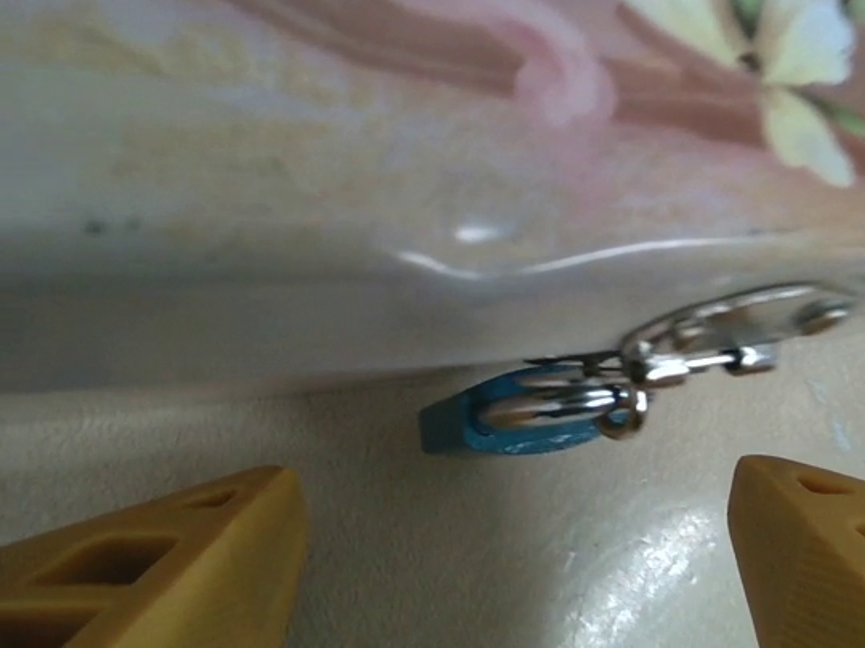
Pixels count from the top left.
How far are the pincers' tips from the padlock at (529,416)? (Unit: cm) 1.5cm.
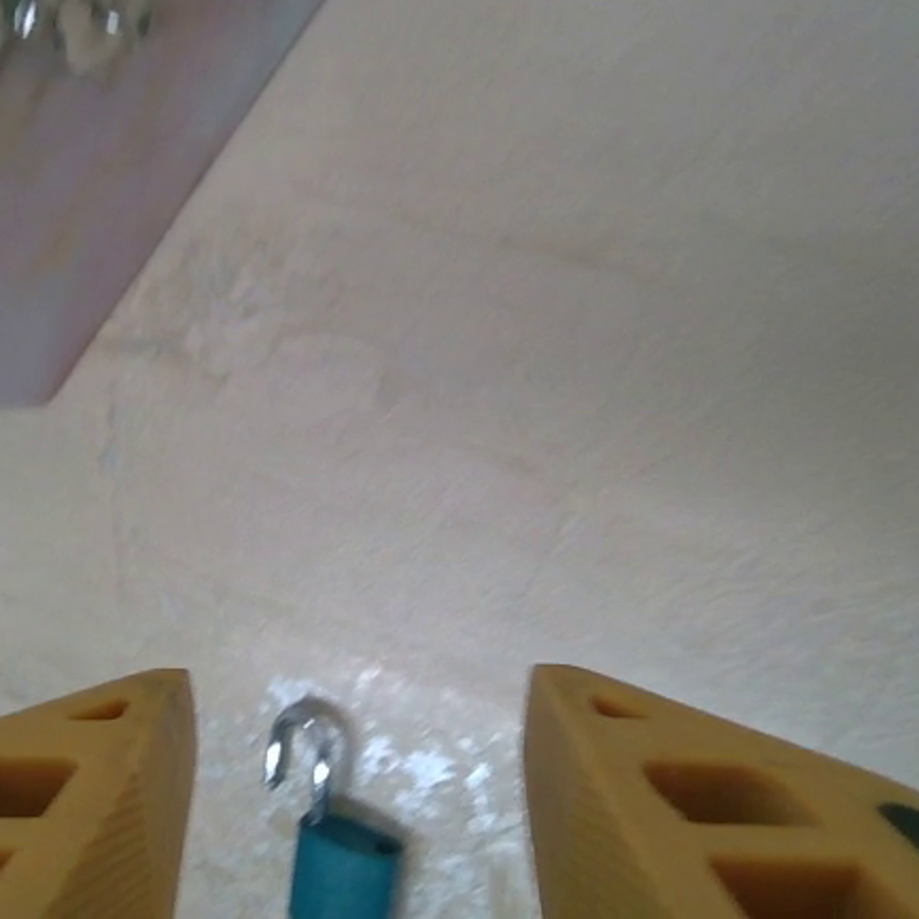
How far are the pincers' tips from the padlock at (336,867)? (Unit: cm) 11.7cm.
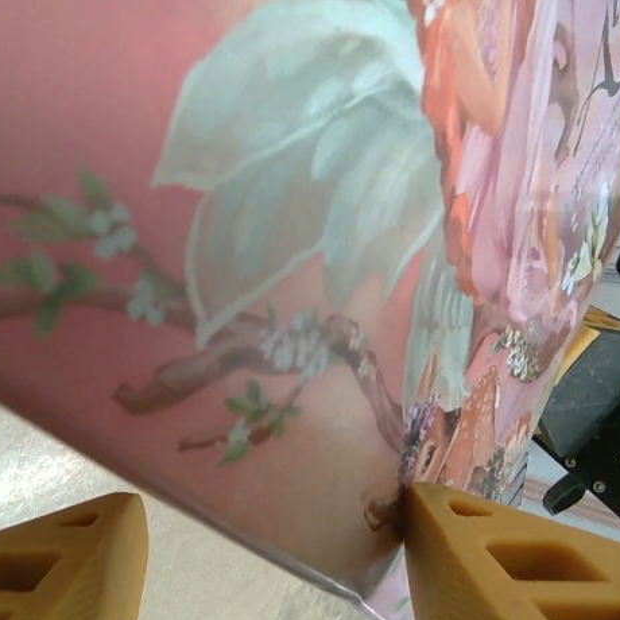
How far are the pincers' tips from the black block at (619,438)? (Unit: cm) 18.5cm.
